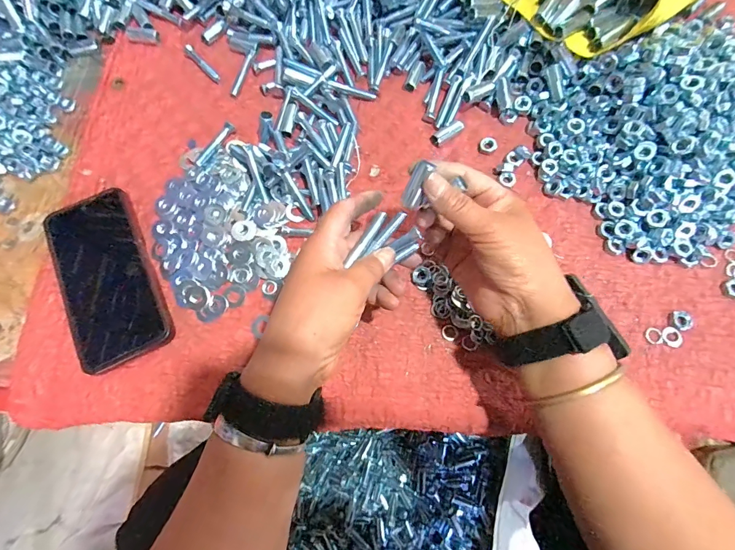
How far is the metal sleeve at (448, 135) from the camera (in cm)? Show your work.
Edges: (432, 143), (462, 122)
Real size ≈ 3.8 cm
Apparent size = √((462 − 432)² + (143 − 122)²) = 37 px
Focal length ≈ 380 px
Distance from the camera = focal length × real size / apparent size = 380 × 3.8 / 37 = 39.0 cm
